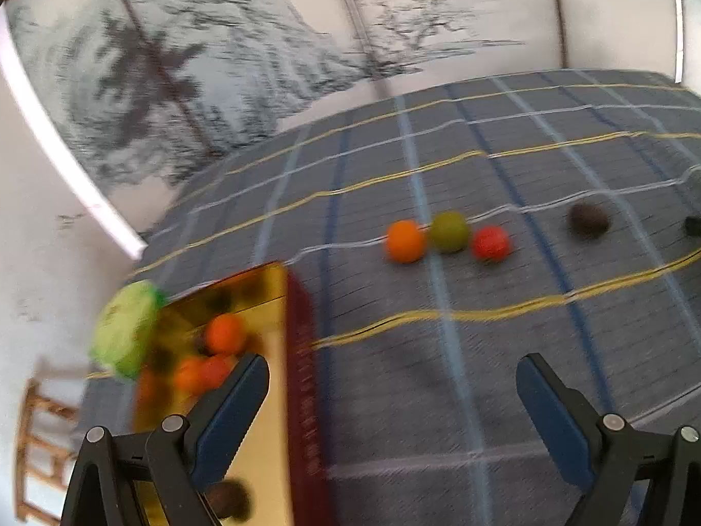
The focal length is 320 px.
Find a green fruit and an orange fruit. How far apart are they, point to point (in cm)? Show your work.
Green fruit: at (449, 231), depth ≈ 26.3 cm
Orange fruit: at (405, 241), depth ≈ 27.1 cm
Offset in the image plane ≈ 3.9 cm
Depth offset = 27.1 - 26.3 = 0.8 cm
Distance = √(offset in the image plane² + depth offset²) = √(3.9² + 0.8²) = 4.0 cm
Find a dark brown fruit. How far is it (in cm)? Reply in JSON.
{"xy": [589, 221], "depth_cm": 23.2}
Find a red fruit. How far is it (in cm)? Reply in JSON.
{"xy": [490, 244], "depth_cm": 24.7}
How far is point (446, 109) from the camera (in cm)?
49.1
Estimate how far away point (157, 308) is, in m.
0.328
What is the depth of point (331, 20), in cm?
55.3
